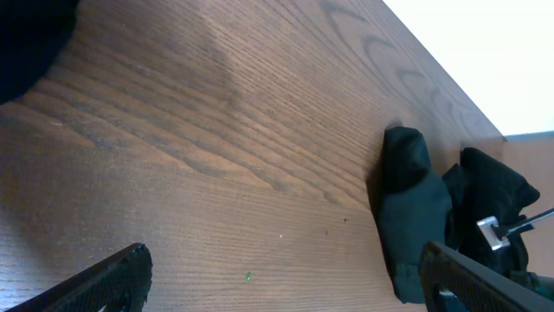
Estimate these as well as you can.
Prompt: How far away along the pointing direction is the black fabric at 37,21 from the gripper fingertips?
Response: 4.3 in

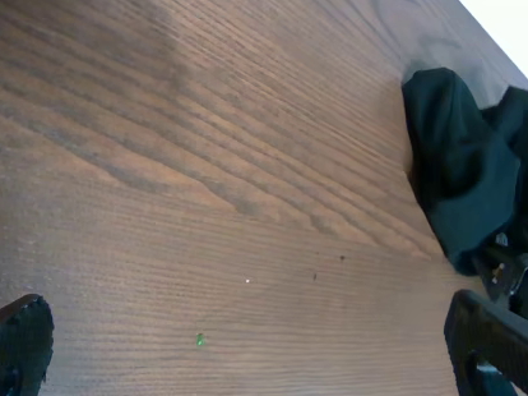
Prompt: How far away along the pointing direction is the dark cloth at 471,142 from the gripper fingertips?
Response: 13.5 in

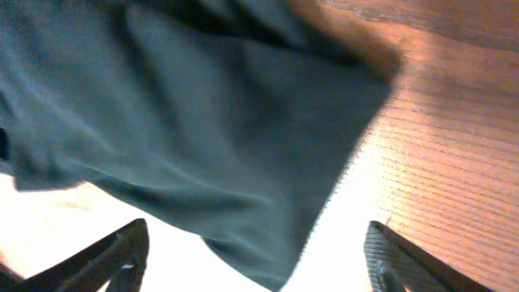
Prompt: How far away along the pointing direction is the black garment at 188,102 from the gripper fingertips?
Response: 3.1 in

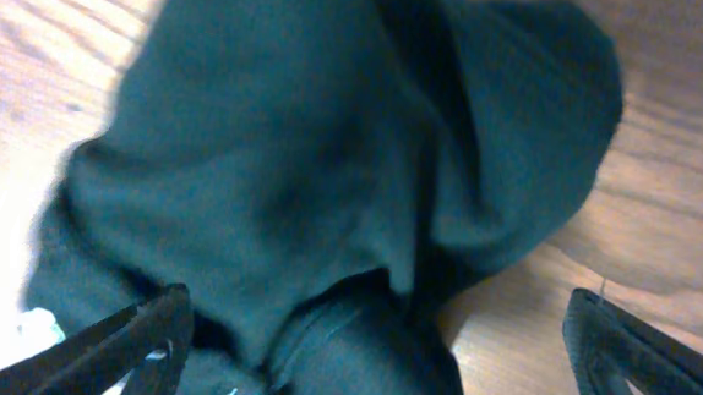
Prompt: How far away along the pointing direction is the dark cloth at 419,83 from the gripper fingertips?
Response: 3.3 in

